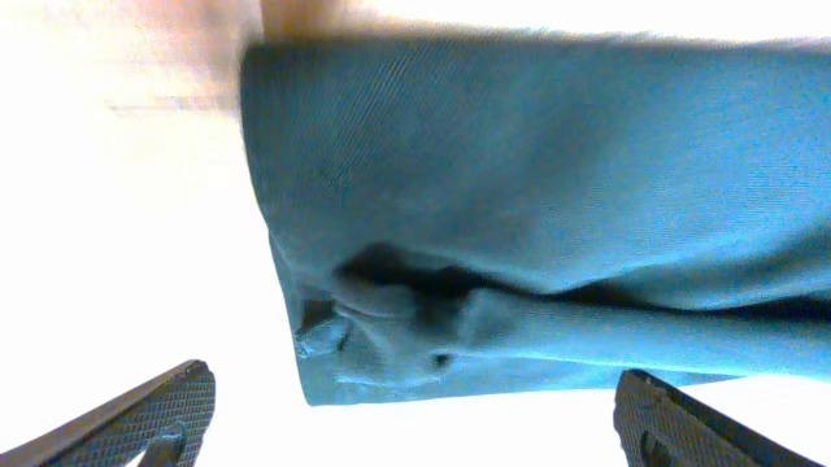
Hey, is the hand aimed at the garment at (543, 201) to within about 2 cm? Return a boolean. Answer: false
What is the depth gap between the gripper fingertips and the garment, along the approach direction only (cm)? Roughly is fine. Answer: 4 cm
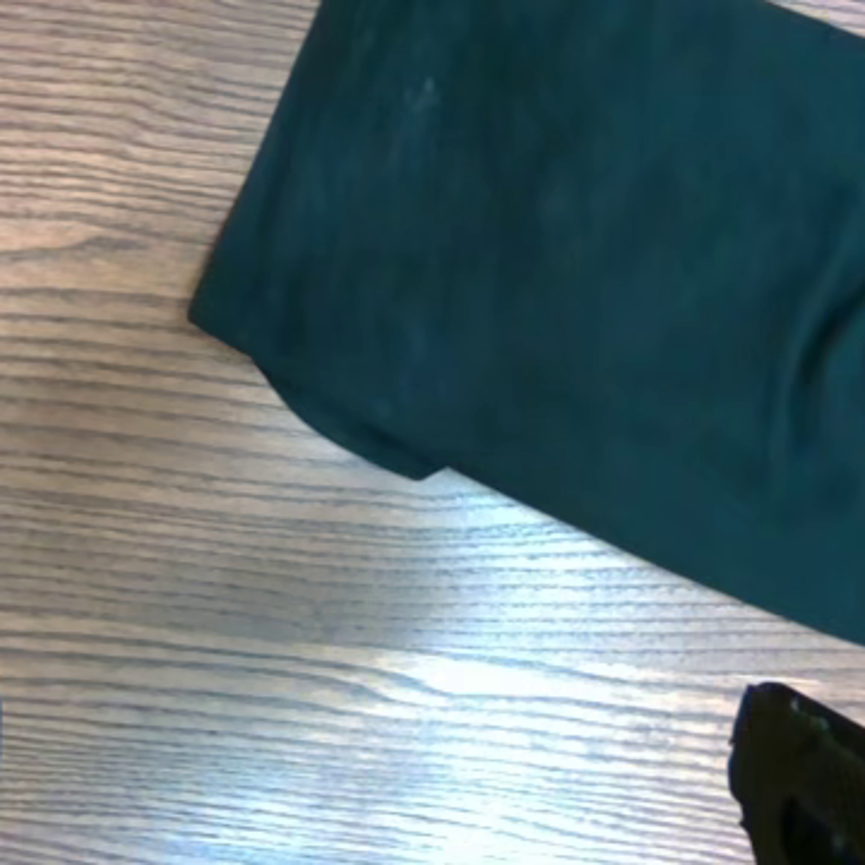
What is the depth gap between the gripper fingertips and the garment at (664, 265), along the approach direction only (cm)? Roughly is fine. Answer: 18 cm
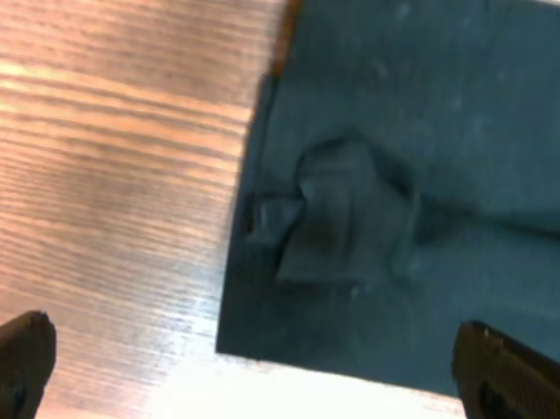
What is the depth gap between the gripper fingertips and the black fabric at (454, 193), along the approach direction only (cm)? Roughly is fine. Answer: 7 cm
